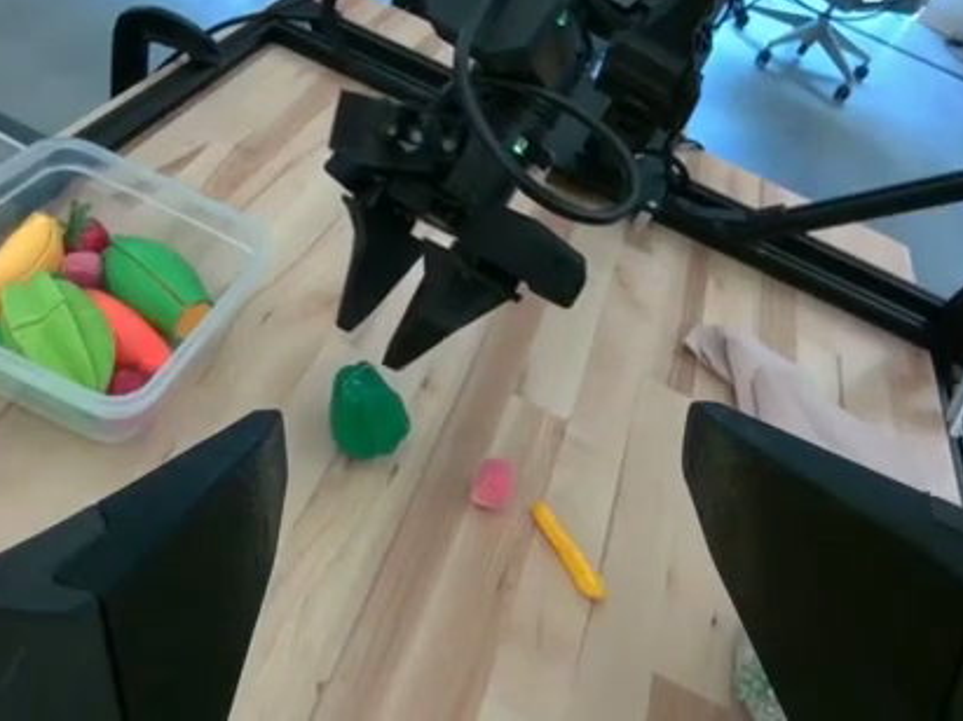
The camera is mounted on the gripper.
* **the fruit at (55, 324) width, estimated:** 61 mm
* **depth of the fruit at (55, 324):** 395 mm
